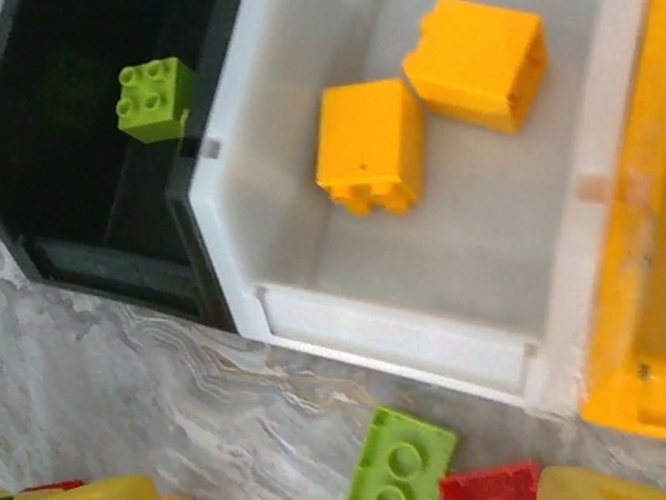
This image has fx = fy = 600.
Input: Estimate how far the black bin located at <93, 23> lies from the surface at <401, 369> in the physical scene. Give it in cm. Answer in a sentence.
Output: Measured in 3D, the distance from the surface at <401, 369> to the black bin located at <93, 23> is 21.3 cm.
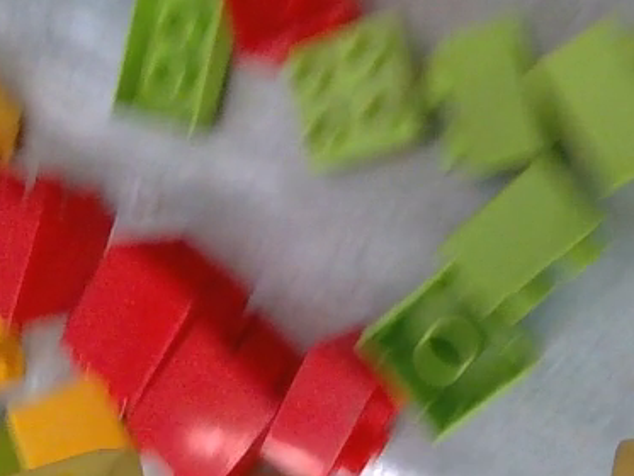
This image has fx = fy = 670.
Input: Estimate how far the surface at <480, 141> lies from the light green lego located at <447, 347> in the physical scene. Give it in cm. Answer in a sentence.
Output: Measured in 3D, the distance from the light green lego located at <447, 347> to the surface at <480, 141> is 5.1 cm.
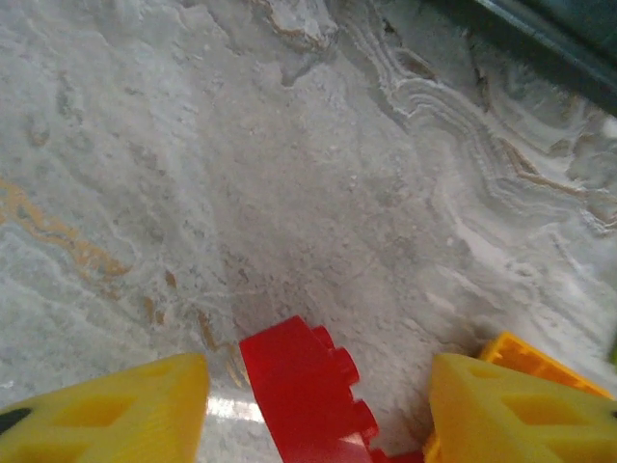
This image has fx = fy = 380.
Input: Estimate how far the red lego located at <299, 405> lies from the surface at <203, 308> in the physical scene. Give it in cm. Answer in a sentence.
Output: Measured in 3D, the distance from the surface at <203, 308> to the red lego located at <299, 405> is 3.9 cm.
